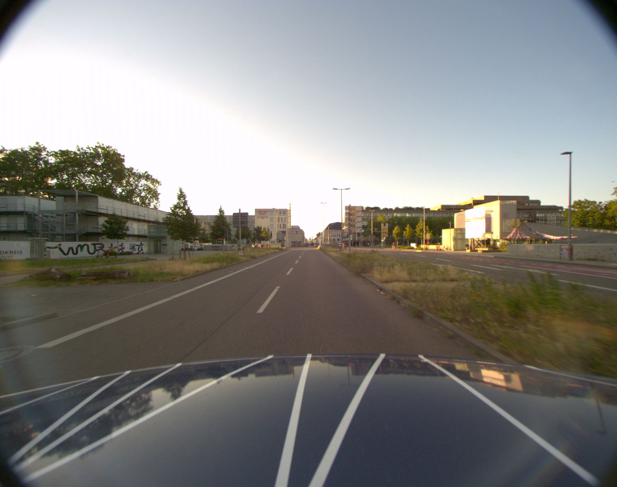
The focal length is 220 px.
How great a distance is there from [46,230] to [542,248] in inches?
2693

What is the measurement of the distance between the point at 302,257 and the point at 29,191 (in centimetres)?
5412

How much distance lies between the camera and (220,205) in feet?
91.8

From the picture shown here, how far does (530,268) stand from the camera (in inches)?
515

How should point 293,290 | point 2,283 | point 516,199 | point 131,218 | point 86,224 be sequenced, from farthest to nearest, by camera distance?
point 516,199, point 131,218, point 86,224, point 2,283, point 293,290

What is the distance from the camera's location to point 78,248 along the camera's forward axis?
2808cm

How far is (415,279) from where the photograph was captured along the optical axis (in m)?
8.20

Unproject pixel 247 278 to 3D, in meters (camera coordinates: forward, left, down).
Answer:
(10.82, 3.12, 1.63)

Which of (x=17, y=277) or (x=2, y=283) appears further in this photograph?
(x=17, y=277)

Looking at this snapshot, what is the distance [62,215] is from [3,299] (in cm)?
3345

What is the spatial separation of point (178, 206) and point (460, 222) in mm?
58006

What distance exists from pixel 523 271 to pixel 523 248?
692 inches

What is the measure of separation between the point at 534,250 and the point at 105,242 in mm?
54198

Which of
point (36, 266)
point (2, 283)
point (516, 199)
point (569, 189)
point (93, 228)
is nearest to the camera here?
point (2, 283)

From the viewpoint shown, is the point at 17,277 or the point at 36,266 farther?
the point at 36,266

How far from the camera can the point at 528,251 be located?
23.9m

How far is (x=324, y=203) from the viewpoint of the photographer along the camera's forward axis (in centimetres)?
6868

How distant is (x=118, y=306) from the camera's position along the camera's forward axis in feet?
20.7

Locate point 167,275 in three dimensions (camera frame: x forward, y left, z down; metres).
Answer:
(10.78, 7.05, 1.48)

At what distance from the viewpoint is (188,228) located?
18375 mm

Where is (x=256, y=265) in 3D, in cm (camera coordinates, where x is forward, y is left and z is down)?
(1706, 420, 155)

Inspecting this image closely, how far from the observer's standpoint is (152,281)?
9.79 metres

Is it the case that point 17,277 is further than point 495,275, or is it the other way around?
point 17,277
